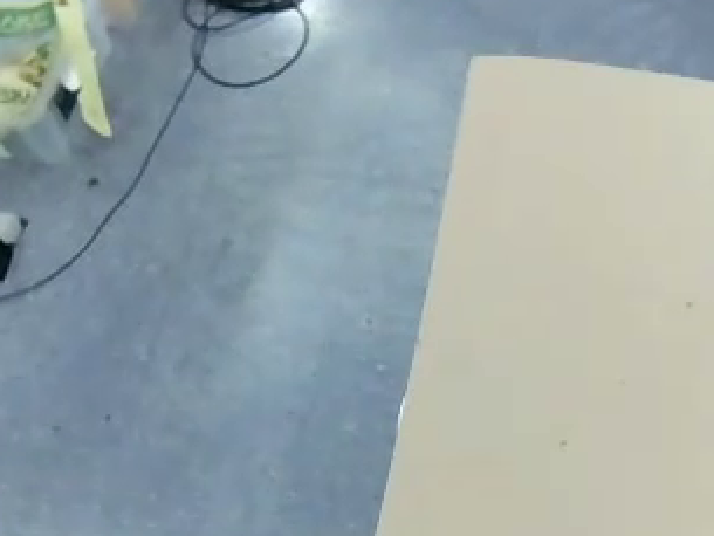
Question: Need depth of the spot at column 183, row 492 from the camera. Report lengths in cm. Roughly is fine.
Answer: 127

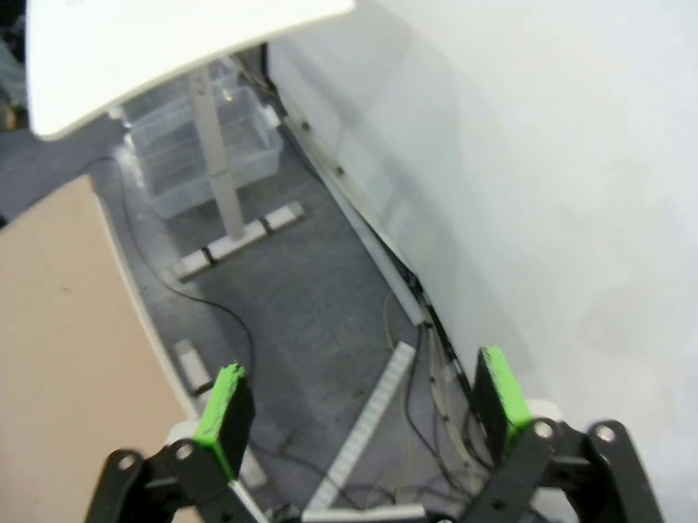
Question: Need depth of the spot at column 341, row 373 from the camera. Report lengths in cm. Roughly is fine.
Answer: 114

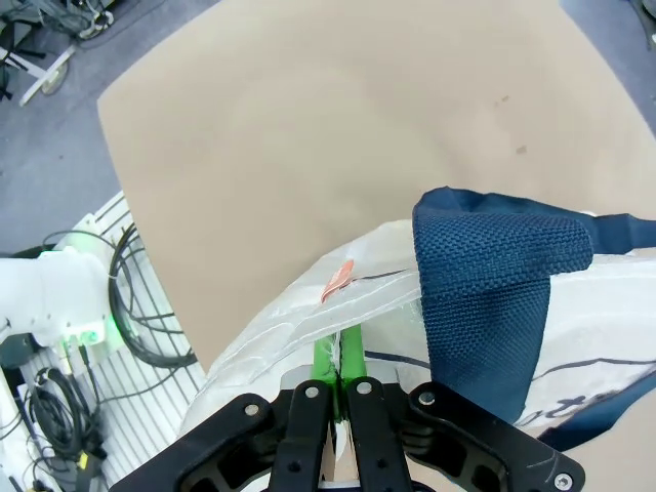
Question: Need depth of the spot at column 43, row 36 from the camera. Report lengths in cm. Roughly is fine.
Answer: 162

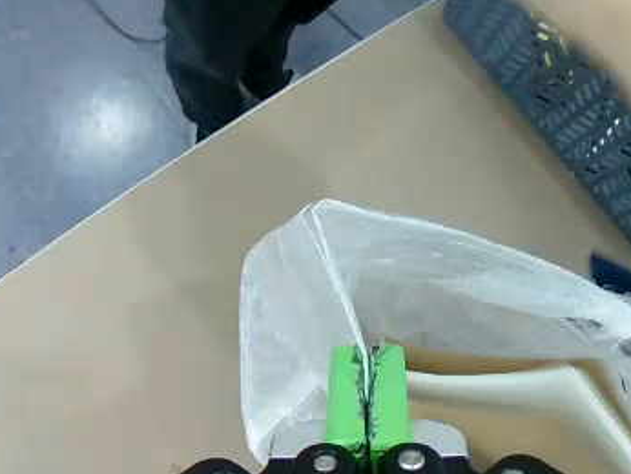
Question: Need depth of the spot at column 524, row 128 from the camera. Report lengths in cm. Roughly is fine.
Answer: 49

